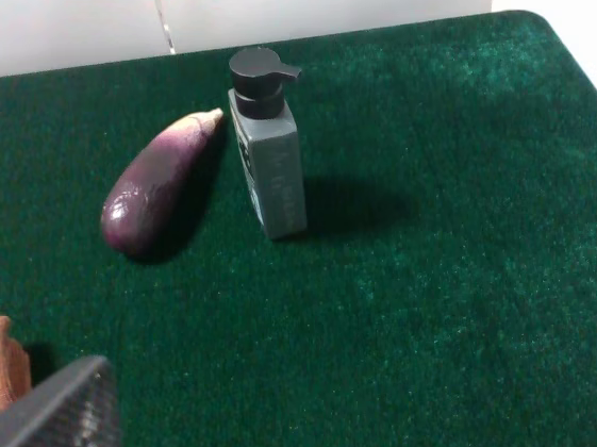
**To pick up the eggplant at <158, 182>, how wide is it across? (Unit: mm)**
Roughly 44 mm.

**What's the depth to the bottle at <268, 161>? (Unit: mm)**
Close to 430 mm.

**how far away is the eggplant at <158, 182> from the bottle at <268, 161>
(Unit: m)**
About 0.102 m, straight-line.

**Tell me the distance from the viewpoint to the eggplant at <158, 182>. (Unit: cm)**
Around 48.1 cm.

